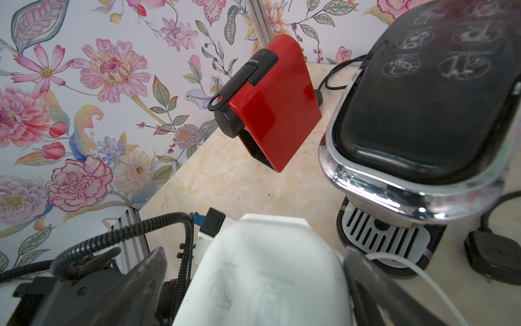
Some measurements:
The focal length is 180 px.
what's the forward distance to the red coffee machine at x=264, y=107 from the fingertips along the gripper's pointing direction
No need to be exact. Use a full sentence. The axial distance from the jaws to the red coffee machine at x=264, y=107 is 27cm.
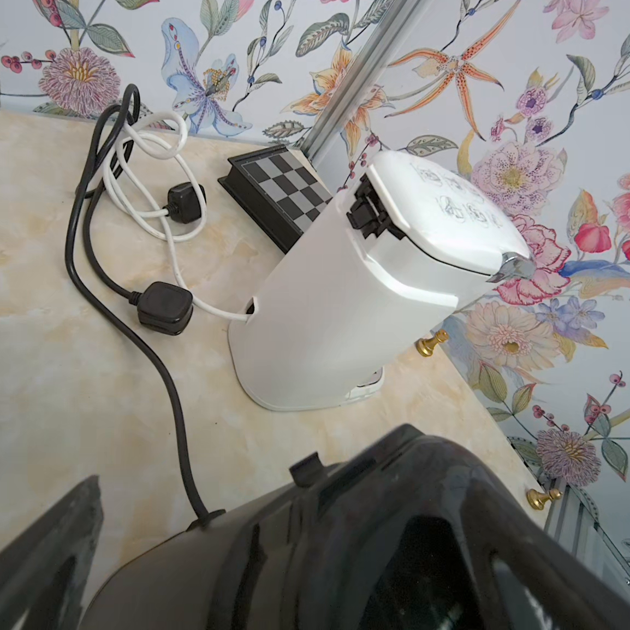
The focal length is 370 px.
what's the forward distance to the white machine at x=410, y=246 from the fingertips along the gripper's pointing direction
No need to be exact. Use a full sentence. The axial distance from the jaws to the white machine at x=410, y=246 is 16cm.
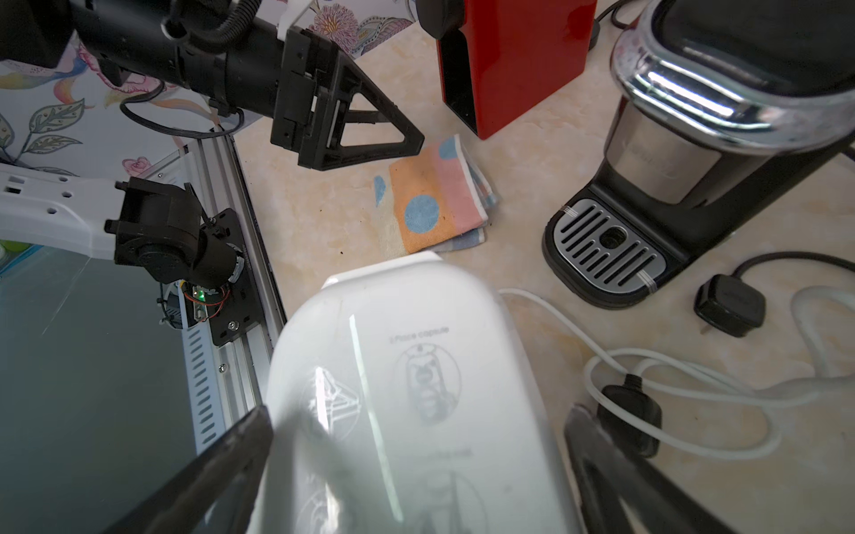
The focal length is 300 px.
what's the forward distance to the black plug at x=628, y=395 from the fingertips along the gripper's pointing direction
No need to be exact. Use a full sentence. The axial distance from the jaws to the black plug at x=628, y=395 is 11cm.
